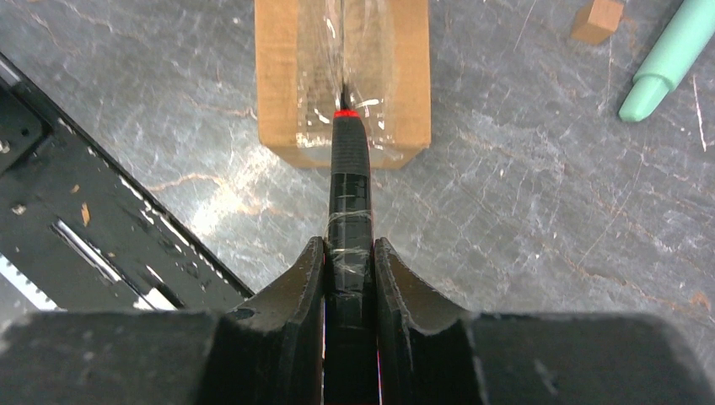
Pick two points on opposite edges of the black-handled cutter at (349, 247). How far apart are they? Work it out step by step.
Actual size ≈ 1.7 cm
Edges: (325, 247), (373, 247)
Size in the image = 373 - 325 = 48 px
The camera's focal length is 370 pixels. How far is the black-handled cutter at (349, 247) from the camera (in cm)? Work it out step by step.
Distance from the camera = focal length · actual size / size in the image = 370 · 1.7 / 48 = 13.1 cm
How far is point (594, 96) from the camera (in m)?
0.32
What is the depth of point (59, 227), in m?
0.31
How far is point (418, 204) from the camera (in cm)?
31.9
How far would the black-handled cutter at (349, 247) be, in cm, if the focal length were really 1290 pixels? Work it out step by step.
Distance from the camera = focal length · actual size / size in the image = 1290 · 1.7 / 48 = 45.7 cm
